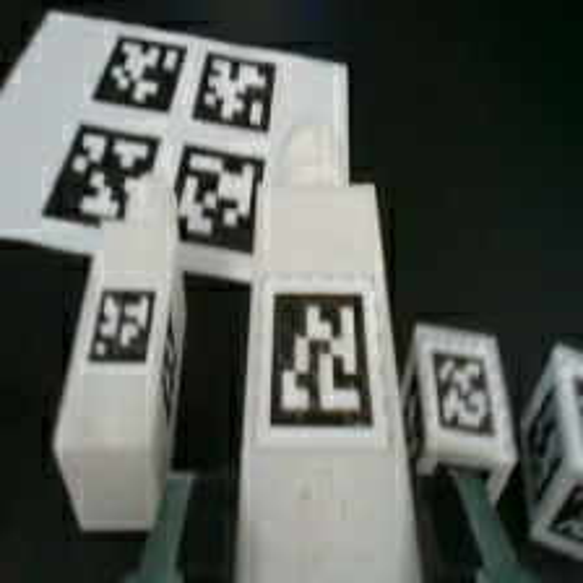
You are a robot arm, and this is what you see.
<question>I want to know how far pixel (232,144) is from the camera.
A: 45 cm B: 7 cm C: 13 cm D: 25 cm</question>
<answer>D</answer>
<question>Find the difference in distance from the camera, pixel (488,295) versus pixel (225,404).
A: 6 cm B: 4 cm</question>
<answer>B</answer>
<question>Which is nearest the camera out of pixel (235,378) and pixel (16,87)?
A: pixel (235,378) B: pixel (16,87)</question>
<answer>A</answer>
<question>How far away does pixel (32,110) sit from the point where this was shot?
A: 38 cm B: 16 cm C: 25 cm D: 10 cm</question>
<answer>C</answer>
